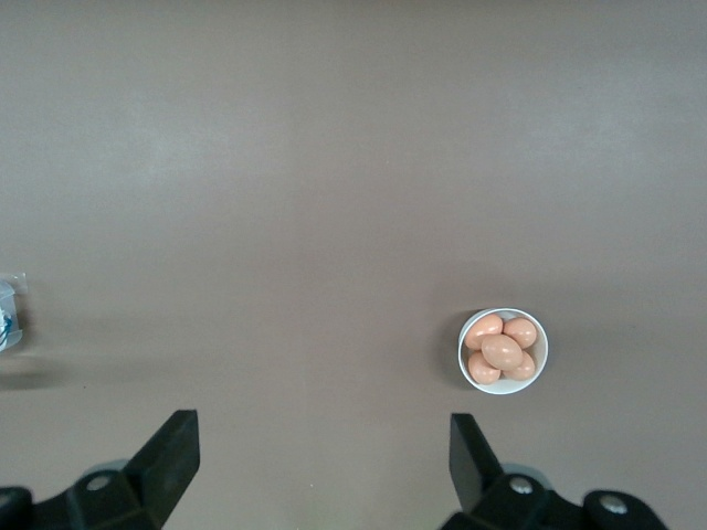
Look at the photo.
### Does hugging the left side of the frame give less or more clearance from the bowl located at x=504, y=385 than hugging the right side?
More

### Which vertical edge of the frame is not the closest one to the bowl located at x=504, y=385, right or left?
Left

